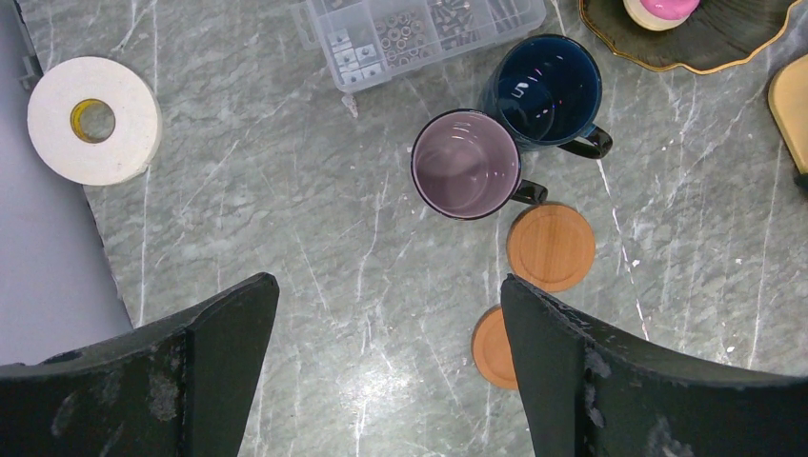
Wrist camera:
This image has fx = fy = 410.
<question>As the frame is displayed, does the mauve mug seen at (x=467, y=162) sit down or up from the brown coaster seen at (x=551, y=237)?</question>
<answer>up</answer>
<question>Does a move to the right take the gripper toward the brown coaster seen at (x=551, y=237)? Reply YES or NO.</question>
<answer>YES</answer>
<question>Looking across the image horizontally, which side of the gripper fingers is the mauve mug on?</question>
<answer>right</answer>
